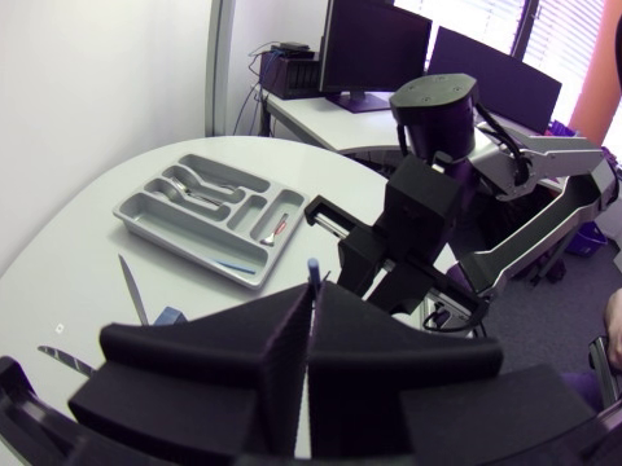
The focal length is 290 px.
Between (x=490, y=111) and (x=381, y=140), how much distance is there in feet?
3.054

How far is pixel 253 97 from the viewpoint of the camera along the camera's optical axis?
1492 millimetres

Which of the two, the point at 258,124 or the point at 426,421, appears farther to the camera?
the point at 258,124

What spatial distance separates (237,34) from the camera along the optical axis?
1173mm

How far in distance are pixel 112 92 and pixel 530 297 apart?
7.602ft

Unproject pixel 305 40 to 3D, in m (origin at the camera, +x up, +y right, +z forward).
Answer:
(1.322, -0.057, 1.717)

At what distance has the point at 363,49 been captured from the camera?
1083mm

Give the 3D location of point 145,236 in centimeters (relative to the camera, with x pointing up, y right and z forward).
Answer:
(-1.2, -33.8, 53.4)

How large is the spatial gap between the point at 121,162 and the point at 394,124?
3.707 ft

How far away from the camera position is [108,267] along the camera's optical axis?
0.480 meters

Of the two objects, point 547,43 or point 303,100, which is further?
point 547,43

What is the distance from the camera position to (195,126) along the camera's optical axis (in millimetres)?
1163

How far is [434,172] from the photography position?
161 mm

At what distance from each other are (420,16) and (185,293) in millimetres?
1542

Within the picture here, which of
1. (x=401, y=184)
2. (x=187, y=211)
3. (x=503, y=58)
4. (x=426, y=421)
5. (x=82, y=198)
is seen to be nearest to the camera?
(x=426, y=421)

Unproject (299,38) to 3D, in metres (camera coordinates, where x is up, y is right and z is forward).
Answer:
(1.337, -0.094, 1.705)

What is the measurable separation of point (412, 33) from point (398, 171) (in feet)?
4.710

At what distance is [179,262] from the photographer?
0.526m

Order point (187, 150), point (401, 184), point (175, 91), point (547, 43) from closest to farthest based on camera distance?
point (401, 184)
point (187, 150)
point (175, 91)
point (547, 43)

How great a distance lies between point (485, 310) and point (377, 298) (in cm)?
8.1

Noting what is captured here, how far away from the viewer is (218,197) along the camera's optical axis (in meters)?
0.669

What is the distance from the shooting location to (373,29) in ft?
3.398

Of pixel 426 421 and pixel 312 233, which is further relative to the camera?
pixel 312 233
